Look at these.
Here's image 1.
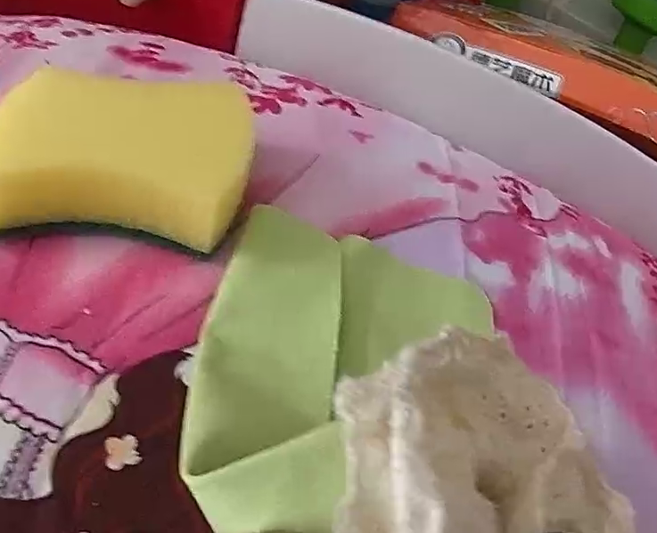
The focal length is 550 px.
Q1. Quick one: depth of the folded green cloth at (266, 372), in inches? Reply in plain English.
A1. Approximately 6.1 inches.

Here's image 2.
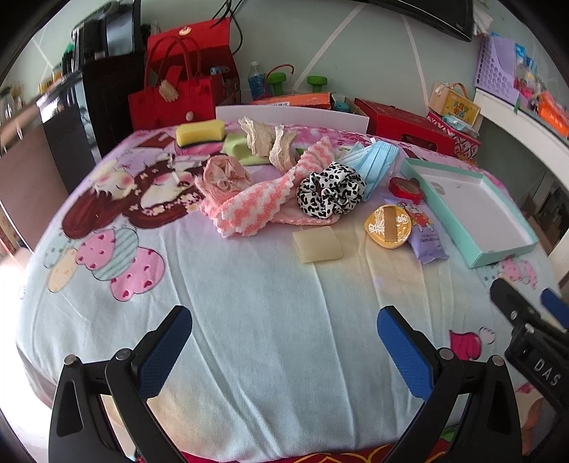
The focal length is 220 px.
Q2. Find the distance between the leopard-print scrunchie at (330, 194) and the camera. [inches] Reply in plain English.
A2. Estimated at 8.7 inches.

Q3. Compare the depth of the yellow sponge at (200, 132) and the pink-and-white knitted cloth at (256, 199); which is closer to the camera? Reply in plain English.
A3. The pink-and-white knitted cloth is nearer the lens.

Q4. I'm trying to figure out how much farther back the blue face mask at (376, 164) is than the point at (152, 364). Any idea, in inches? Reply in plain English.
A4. It's 7.3 inches deeper.

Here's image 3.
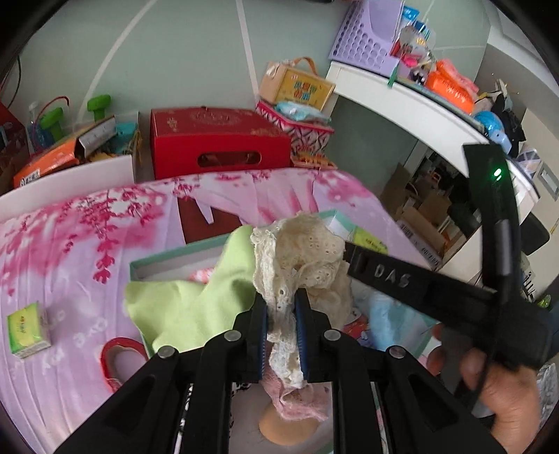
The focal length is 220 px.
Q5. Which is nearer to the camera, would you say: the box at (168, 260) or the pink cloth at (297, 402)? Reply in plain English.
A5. The closer one is the pink cloth.

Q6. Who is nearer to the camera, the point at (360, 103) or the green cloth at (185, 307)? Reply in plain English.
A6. The green cloth at (185, 307), it seems.

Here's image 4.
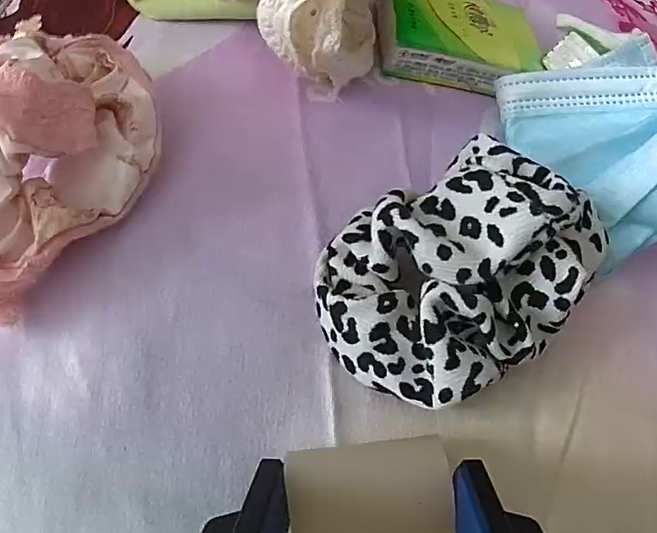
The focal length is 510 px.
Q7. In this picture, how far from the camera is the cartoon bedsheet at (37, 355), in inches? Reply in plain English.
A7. It's about 4.6 inches away.

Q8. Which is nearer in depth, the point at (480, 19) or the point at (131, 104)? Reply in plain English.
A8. The point at (131, 104), it seems.

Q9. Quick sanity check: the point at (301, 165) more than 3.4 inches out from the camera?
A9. yes

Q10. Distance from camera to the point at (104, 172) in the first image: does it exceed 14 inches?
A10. no

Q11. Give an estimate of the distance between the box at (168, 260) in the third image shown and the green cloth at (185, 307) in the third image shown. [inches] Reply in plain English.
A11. It comes to 3.0 inches.

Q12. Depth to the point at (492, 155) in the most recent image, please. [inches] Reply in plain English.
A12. 5.1 inches or so.

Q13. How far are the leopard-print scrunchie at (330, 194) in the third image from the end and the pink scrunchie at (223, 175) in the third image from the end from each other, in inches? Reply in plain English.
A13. Straight line: 4.7 inches.

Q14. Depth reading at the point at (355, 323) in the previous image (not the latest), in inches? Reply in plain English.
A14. 7.6 inches, roughly.

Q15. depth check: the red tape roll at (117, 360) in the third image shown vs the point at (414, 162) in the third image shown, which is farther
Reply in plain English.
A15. The point at (414, 162) in the third image shown is farther.

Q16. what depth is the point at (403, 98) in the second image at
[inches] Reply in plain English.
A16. Maybe 25.4 inches.

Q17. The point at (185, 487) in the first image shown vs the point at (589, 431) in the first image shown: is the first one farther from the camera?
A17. no

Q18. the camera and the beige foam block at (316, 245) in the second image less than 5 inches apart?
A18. no

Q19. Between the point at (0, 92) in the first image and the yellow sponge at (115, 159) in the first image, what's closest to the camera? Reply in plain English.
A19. The closer one is the yellow sponge at (115, 159) in the first image.

